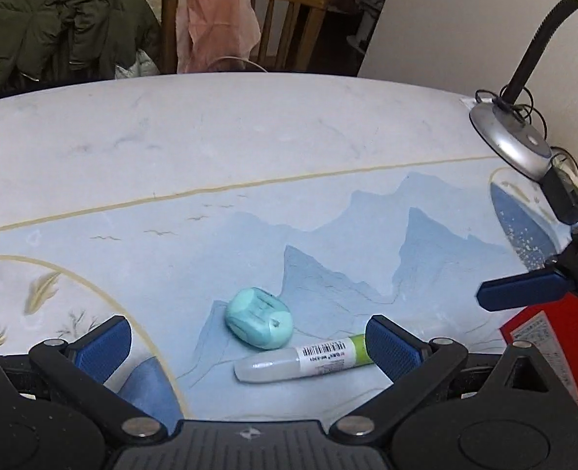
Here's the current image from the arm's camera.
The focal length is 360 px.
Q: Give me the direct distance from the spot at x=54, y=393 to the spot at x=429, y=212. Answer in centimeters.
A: Just about 32.6 cm.
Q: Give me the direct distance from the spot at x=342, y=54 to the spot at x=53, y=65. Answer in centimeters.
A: Just about 240.1 cm.
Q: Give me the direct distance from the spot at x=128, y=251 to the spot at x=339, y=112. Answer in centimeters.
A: Just about 28.4 cm.
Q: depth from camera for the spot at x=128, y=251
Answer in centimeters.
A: Close to 21.9 cm.
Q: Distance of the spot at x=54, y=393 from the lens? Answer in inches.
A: Its depth is about 2.7 in.
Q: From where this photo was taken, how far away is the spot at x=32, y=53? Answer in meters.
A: The spot at x=32, y=53 sits about 0.712 m away.
